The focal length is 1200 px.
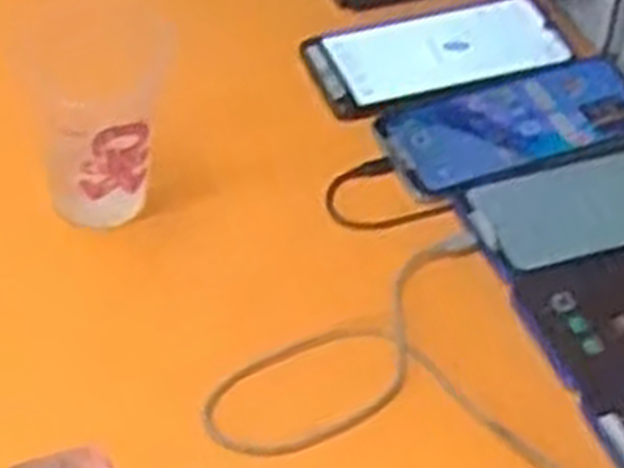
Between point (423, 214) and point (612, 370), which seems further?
point (423, 214)

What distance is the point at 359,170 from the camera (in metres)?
0.751

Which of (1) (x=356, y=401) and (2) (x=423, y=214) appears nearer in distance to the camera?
(1) (x=356, y=401)

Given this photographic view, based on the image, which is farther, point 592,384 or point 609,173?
point 609,173

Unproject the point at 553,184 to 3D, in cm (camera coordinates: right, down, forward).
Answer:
(14.2, -2.9, 74.6)

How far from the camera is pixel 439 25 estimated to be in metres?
0.854

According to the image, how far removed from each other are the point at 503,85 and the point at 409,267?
0.563 feet

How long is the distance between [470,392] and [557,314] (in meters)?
0.074

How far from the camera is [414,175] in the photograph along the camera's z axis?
74.9 cm

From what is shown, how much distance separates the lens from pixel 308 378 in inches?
24.87

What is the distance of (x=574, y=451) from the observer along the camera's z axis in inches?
24.46

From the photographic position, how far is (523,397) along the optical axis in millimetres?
642

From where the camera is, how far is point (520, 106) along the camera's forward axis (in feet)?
2.583

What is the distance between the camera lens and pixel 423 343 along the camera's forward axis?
0.662m

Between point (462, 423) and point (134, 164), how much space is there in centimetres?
22.6

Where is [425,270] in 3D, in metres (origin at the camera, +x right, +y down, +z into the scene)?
(0.064, 0.021, 0.702)

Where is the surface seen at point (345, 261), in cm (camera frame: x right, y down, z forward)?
(1.9, 1.6, 70.6)

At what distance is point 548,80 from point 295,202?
197 mm

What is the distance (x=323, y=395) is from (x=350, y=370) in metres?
0.023

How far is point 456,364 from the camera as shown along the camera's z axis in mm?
655

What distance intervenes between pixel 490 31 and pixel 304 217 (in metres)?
0.215
